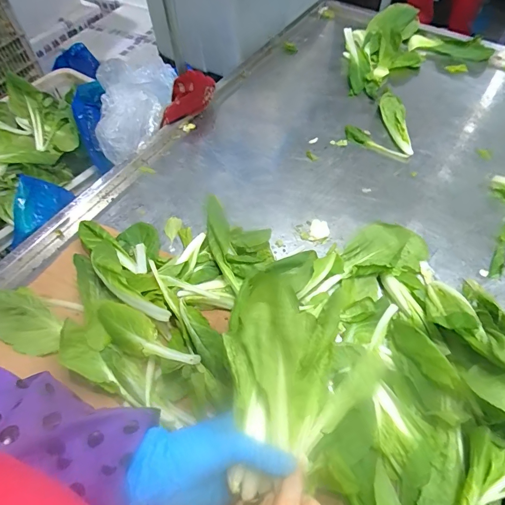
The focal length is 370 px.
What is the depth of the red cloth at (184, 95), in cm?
72.2
